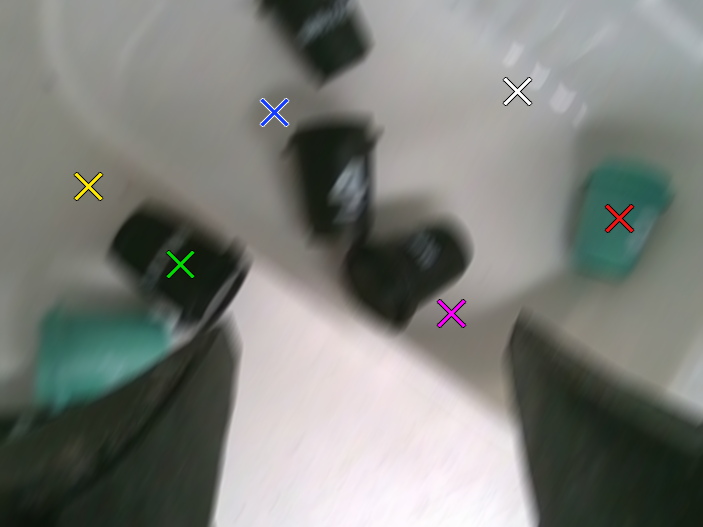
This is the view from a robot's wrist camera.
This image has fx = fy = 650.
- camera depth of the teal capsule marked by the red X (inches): 10.4
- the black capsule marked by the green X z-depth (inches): 8.6
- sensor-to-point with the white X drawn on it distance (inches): 11.3
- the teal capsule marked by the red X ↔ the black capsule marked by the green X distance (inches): 6.9
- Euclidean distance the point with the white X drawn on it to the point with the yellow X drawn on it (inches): 7.3
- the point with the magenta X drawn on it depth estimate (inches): 10.7
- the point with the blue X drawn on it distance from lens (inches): 10.1
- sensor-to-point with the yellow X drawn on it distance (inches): 9.4
